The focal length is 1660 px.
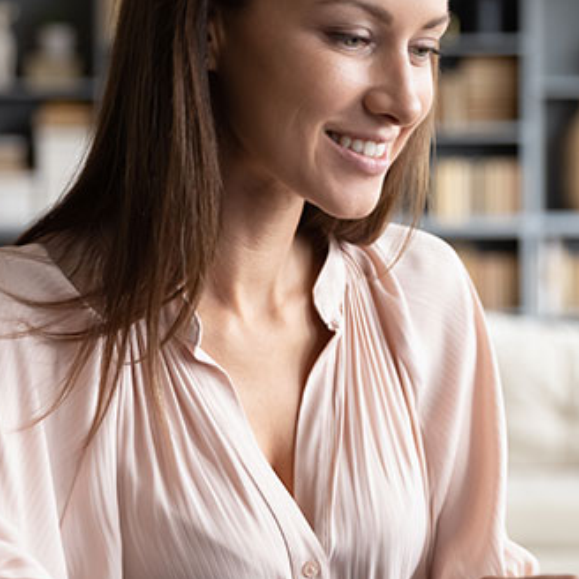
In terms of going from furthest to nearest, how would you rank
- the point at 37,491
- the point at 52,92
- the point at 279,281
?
the point at 52,92 > the point at 279,281 > the point at 37,491

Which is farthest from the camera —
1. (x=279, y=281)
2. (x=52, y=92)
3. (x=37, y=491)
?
(x=52, y=92)

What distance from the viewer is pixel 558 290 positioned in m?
6.48

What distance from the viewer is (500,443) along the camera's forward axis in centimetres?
146

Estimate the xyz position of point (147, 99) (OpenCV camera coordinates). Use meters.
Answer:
(-0.11, -0.15, 1.32)

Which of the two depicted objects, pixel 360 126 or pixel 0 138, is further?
pixel 0 138

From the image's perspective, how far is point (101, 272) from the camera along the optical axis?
4.38ft

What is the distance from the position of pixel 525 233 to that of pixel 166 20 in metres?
5.21

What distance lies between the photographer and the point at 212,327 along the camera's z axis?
142 cm

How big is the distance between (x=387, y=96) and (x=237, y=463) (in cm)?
31

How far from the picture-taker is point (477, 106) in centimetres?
645

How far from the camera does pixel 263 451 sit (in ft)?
4.57

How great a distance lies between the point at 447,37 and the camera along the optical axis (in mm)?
6370

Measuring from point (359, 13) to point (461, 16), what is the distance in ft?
17.6

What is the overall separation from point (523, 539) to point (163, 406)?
8.90 ft

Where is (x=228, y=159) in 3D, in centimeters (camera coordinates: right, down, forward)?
(-5, -11, 140)

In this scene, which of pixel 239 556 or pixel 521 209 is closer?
pixel 239 556

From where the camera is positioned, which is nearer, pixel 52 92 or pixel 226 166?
pixel 226 166

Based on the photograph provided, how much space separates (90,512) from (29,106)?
17.7ft

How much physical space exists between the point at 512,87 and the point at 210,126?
5265 mm

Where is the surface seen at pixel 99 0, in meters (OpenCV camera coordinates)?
(-0.73, -1.11, 6.38)

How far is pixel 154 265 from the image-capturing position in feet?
4.27

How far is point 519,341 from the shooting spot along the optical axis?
4.41m
